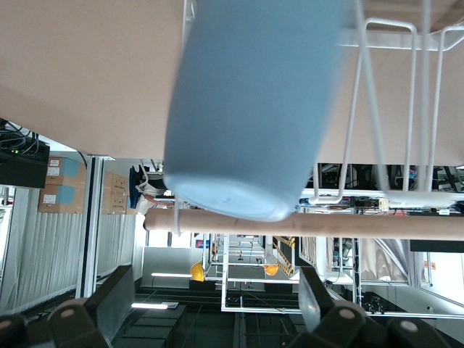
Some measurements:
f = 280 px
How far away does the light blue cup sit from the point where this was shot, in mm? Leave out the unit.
97
